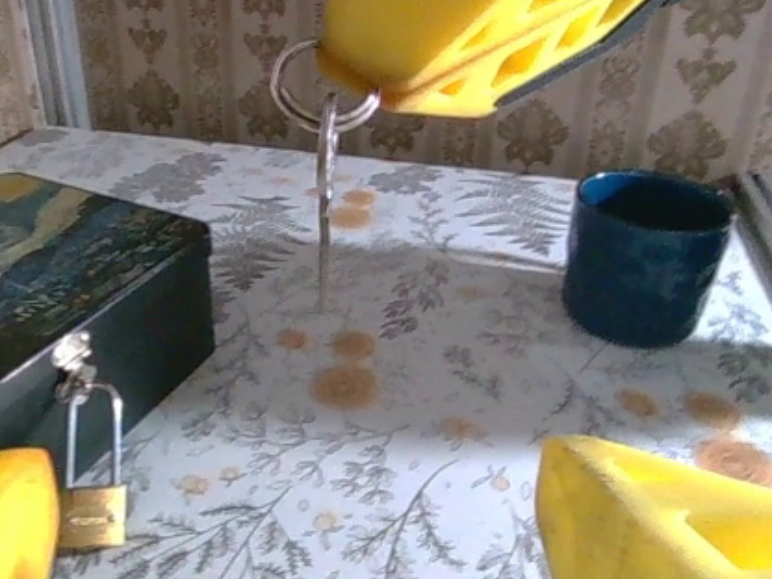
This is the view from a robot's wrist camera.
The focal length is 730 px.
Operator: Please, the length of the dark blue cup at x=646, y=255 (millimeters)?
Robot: approx. 115 millimeters
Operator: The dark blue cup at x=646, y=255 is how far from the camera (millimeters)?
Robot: approx. 412 millimeters
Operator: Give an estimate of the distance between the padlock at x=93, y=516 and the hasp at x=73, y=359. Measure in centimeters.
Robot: approx. 7.0 centimeters
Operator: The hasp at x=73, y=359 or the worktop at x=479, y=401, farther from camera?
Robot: the worktop
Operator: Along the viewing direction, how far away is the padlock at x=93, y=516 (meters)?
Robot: approx. 0.318 meters
